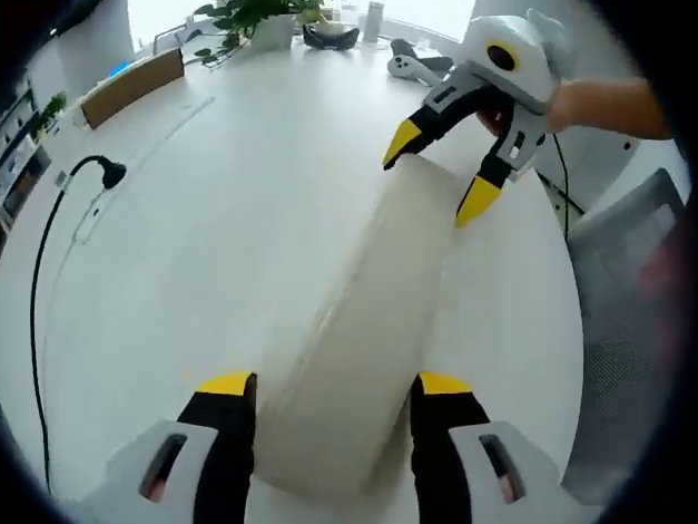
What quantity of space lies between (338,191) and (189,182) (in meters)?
0.148

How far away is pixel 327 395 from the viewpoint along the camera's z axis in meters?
0.089

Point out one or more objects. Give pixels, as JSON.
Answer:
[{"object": "game controller", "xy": [418, 66]}, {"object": "potted plant", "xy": [256, 17]}, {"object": "black cable", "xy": [40, 254]}, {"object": "grey chair", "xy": [628, 275]}]

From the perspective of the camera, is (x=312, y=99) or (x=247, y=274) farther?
(x=312, y=99)

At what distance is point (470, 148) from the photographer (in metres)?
0.289

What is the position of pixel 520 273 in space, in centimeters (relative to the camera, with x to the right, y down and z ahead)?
(17.3, 1.1, 19.1)

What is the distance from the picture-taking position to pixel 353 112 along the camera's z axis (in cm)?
27.9

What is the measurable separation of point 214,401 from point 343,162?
0.219 m

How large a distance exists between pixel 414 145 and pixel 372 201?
62mm

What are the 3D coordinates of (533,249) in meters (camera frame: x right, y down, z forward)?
(0.217, -0.016, 0.213)

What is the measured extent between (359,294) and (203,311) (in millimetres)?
105

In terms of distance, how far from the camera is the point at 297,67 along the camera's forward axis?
37.9cm

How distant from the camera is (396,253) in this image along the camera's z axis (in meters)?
0.130

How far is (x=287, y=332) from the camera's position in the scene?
0.449 ft

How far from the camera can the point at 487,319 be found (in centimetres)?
16.1

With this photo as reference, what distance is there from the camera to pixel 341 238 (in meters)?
0.175

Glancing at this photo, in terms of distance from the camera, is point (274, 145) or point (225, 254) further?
point (274, 145)

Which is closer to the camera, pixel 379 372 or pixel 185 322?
pixel 379 372
